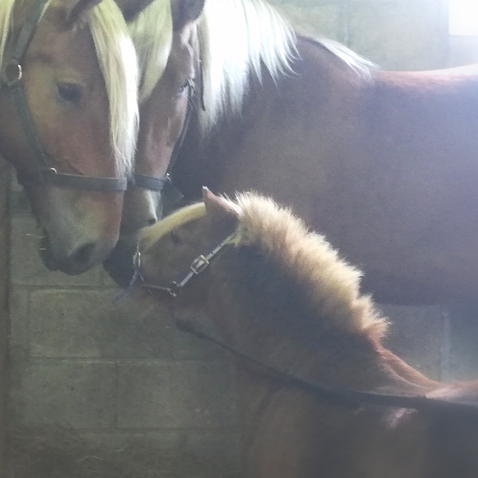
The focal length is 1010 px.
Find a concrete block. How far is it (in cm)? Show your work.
Pixel: (96, 327)
Opposite edges: (29, 320), (173, 334)
Apparent span = sqrt((173 - 29)^2 + (334 - 320)^2) = 145 px
True span: about 39.0 cm
Distance = focal length * true span / apparent span = 1010 * 39.0 / 145 = 271.7 cm
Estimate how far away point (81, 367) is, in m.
2.73
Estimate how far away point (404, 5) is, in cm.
280.1
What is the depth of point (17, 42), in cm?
212.5
